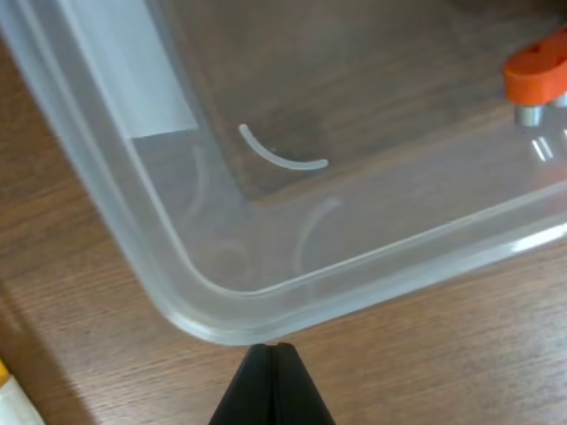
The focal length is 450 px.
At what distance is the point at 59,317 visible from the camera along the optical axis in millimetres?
202

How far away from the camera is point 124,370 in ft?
0.68

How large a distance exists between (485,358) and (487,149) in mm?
93

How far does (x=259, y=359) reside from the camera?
0.08m

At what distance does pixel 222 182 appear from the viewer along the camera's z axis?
18.8cm

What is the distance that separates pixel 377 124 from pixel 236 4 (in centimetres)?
7.4

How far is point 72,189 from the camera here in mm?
191

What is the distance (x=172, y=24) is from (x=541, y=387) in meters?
0.23

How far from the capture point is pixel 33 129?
0.19m

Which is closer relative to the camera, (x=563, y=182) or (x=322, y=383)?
(x=563, y=182)

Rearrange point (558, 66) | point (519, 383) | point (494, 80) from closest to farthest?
point (558, 66) → point (494, 80) → point (519, 383)

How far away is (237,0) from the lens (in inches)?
6.87

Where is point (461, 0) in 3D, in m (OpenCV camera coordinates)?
(0.069, -0.082, 0.172)

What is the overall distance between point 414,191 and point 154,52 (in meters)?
0.12

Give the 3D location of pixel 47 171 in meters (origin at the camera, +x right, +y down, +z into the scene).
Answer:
(-0.102, -0.018, 0.190)

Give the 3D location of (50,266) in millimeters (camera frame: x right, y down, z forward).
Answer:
(-104, 24, 198)

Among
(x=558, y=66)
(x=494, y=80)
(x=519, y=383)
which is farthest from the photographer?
(x=519, y=383)

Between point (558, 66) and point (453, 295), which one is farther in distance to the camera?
point (453, 295)

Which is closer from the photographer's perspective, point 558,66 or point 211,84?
point 558,66

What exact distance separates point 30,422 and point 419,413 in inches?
6.96

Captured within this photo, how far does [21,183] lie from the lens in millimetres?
191

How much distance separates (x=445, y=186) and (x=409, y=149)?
0.86 inches

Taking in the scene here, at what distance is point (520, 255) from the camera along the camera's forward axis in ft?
0.63
